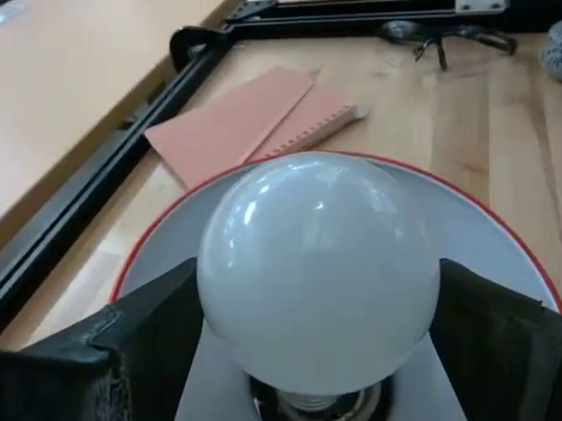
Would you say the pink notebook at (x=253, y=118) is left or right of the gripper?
left
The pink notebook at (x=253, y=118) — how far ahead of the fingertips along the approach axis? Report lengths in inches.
11.6
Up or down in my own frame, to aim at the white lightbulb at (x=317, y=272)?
up
